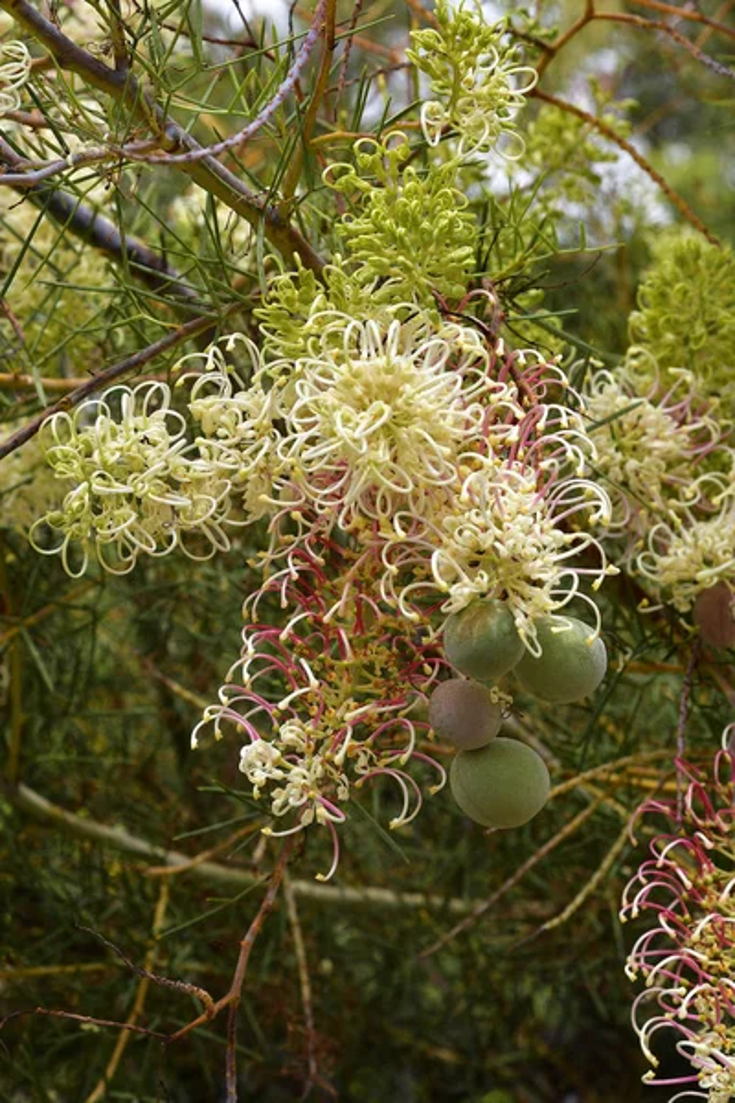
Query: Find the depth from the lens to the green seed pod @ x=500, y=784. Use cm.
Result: Around 40.8 cm.
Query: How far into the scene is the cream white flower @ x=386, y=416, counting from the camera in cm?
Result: Around 39.2 cm.
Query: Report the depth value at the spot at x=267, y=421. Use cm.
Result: Around 42.4 cm.
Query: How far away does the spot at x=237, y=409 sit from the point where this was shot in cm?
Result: Around 42.6 cm.
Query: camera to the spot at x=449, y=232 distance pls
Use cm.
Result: Around 41.8 cm.
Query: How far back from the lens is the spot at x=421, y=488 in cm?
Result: Around 40.1 cm.
